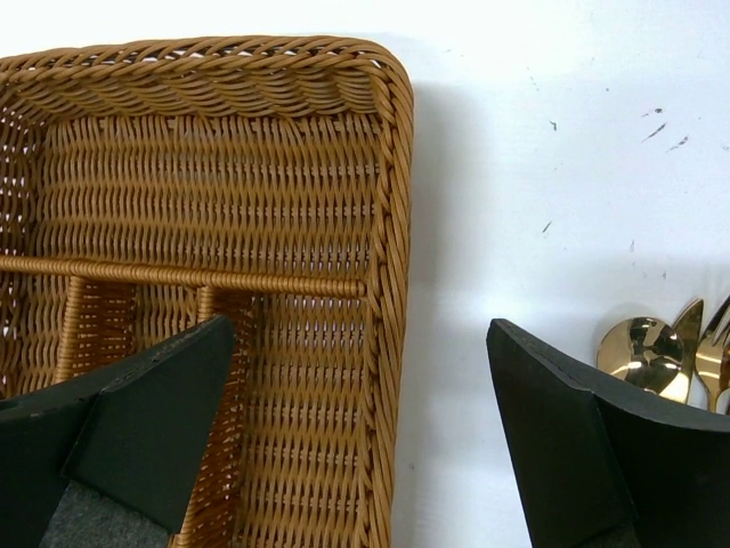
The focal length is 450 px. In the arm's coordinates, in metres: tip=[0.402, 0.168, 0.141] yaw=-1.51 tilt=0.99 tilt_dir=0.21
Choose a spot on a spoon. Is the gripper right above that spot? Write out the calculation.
Spoon: at (642, 351)
Where the gripper would land: (392, 325)
Gap right in the image ≈ 0.116 m
Gap up in the image ≈ -0.013 m
Image right, in the arm's axes = (cos(yaw), sin(yaw)) = (cos(-1.51), sin(-1.51)) = (0.061, -0.998)
Image up, in the arm's axes = (-sin(yaw), cos(yaw)) = (0.998, 0.061)
Move = gap right × image right + gap up × image up = 0.116 × (0.061, -0.998) + (-0.013) × (0.998, 0.061) = (-0.006, -0.117) m
Goal = tip + move = (0.402, 0.168) + (-0.006, -0.117) = (0.396, 0.051) m
Distance to move = √((-0.006)² + (-0.117)²) = 0.117 m
Lined up (within 0.02 m)? 0.117 ≥ 0.02, so no
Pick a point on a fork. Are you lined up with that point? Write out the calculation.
Fork: at (713, 341)
Where the gripper would land: (392, 325)
Gap right in the image ≈ 0.159 m
Gap up in the image ≈ -0.010 m
Image right, in the arm's axes = (cos(yaw), sin(yaw)) = (cos(-1.51), sin(-1.51)) = (0.061, -0.998)
Image up, in the arm's axes = (-sin(yaw), cos(yaw)) = (0.998, 0.061)
Move = gap right × image right + gap up × image up = 0.159 × (0.061, -0.998) + (-0.010) × (0.998, 0.061) = (0.000, -0.159) m
Goal = tip + move = (0.402, 0.168) + (0.000, -0.159) = (0.402, 0.009) m
Distance to move = √(0.000² + (-0.159)²) = 0.159 m
Lined up (within 0.02 m)? 0.159 ≥ 0.02, so no
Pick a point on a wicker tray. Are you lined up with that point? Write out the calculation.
Wicker tray: at (188, 182)
Where the gripper would land: (392, 325)
Gap right in the image ≈ -0.149 m
Gap up in the image ≈ 0.093 m
Image right, in the arm's axes = (cos(yaw), sin(yaw)) = (cos(-1.51), sin(-1.51)) = (0.061, -0.998)
Image up, in the arm's axes = (-sin(yaw), cos(yaw)) = (0.998, 0.061)
Move = gap right × image right + gap up × image up = -0.149 × (0.061, -0.998) + 0.093 × (0.998, 0.061) = (0.084, 0.154) m
Goal = tip + move = (0.402, 0.168) + (0.084, 0.154) = (0.486, 0.322) m
Distance to move = √(0.084² + 0.154²) = 0.175 m
Lined up (within 0.02 m)? 0.175 ≥ 0.02, so no
